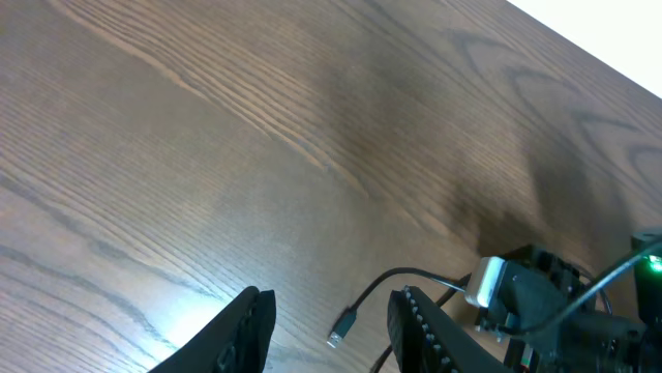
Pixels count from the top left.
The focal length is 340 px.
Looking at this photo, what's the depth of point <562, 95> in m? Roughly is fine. About 0.47 m
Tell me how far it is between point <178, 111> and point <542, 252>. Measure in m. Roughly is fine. About 0.42 m
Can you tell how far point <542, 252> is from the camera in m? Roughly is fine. About 0.32 m
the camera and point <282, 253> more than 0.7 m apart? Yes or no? No
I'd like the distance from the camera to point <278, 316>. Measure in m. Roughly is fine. About 0.37 m
